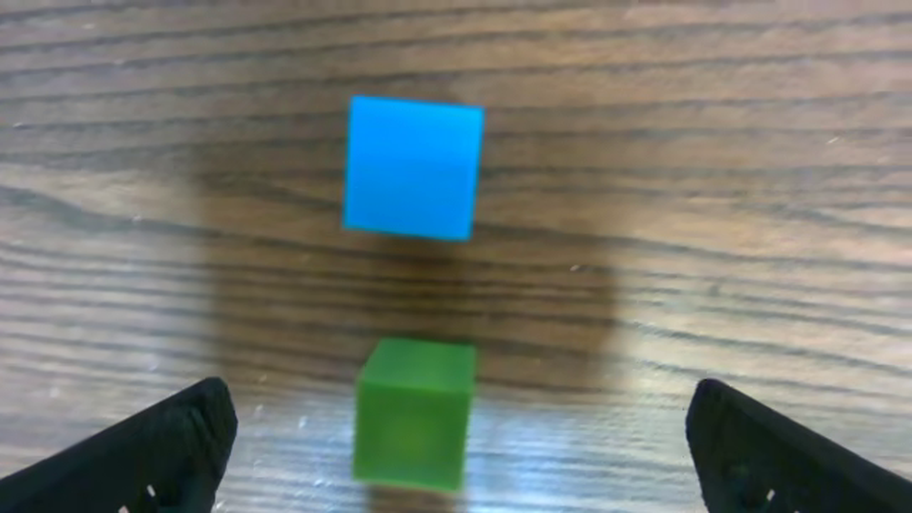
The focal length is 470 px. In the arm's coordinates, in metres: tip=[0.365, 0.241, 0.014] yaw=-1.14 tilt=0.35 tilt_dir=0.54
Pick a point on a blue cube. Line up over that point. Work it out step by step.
Blue cube: at (413, 137)
Spot straight below the gripper: (456, 398)
Offset right in the image ≈ -0.009 m
Offset up in the image ≈ 0.055 m
Image right, in the arm's axes = (cos(yaw), sin(yaw)) = (cos(-1.14), sin(-1.14)) = (0.418, -0.909)
Image up, in the arm's axes = (-sin(yaw), cos(yaw)) = (0.909, 0.418)
Move = offset right × image right + offset up × image up = -0.009 × (0.418, -0.909) + 0.055 × (0.909, 0.418) = (0.046, 0.031) m
New position = tip + move = (0.365, 0.241) + (0.046, 0.031) = (0.411, 0.272) m
Length of the move = √(0.046² + 0.031²) = 0.055 m
Lined up already (within 0.02 m)? 0.055 ≥ 0.02, so no
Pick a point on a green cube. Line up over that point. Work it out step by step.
Green cube: at (416, 379)
Spot straight below the gripper: (456, 398)
Offset right in the image ≈ -0.009 m
Offset up in the image ≈ 0.002 m
Image right, in the arm's axes = (cos(yaw), sin(yaw)) = (cos(-1.14), sin(-1.14)) = (0.418, -0.909)
Image up, in the arm's axes = (-sin(yaw), cos(yaw)) = (0.909, 0.418)
Move = offset right × image right + offset up × image up = -0.009 × (0.418, -0.909) + 0.002 × (0.909, 0.418) = (-0.002, 0.009) m
New position = tip + move = (0.365, 0.241) + (-0.002, 0.009) = (0.363, 0.250) m
Length of the move = √((-0.002)² + 0.009²) = 0.009 m
Lined up already (within 0.02 m)? 0.009 < 0.02, so yes
